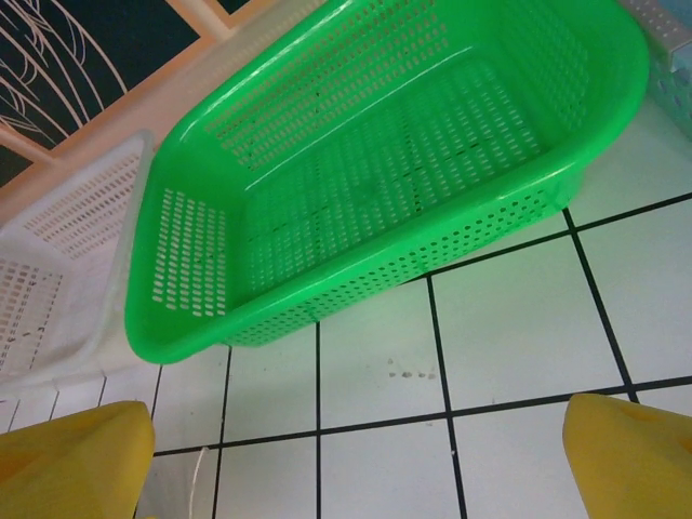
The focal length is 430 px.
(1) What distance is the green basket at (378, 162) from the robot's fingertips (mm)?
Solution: The gap is 320 millimetres.
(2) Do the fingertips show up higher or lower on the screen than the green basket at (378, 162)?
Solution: In the shot, the fingertips appear lower than the green basket at (378, 162).
